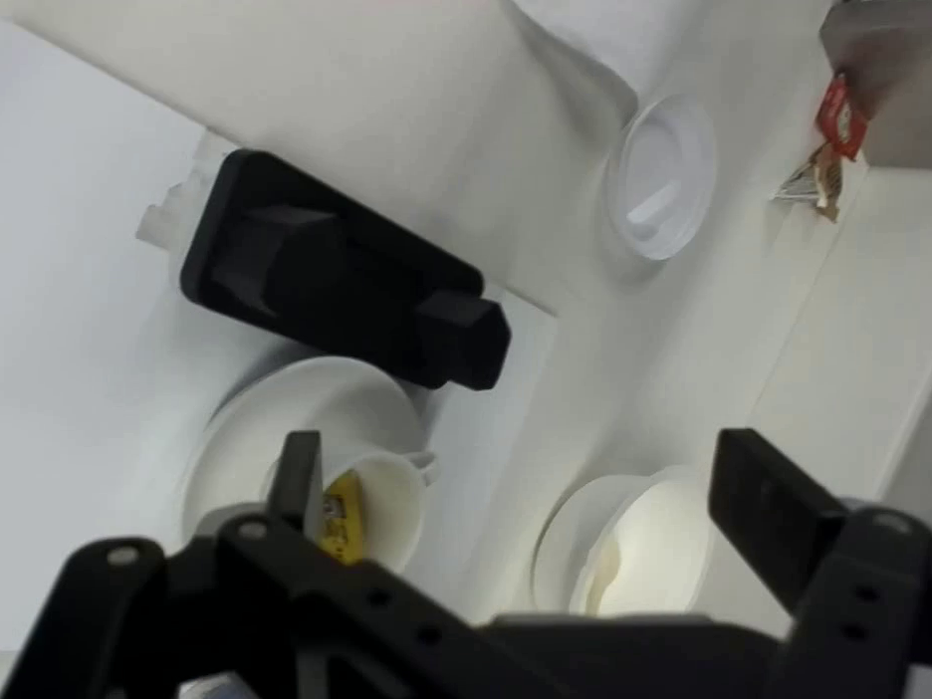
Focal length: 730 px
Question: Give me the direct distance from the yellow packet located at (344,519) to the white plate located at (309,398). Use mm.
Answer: Estimated: 51 mm.

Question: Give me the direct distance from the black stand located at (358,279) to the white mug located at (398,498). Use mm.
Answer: Estimated: 91 mm.

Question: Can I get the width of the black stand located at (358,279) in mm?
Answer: 61 mm

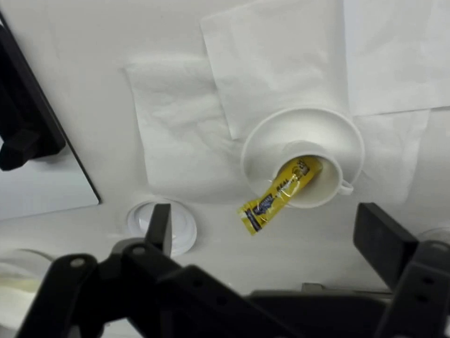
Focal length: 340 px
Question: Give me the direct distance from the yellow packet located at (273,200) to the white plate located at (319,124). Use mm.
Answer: Estimated: 90 mm.

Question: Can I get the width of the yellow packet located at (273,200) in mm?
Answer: 24 mm

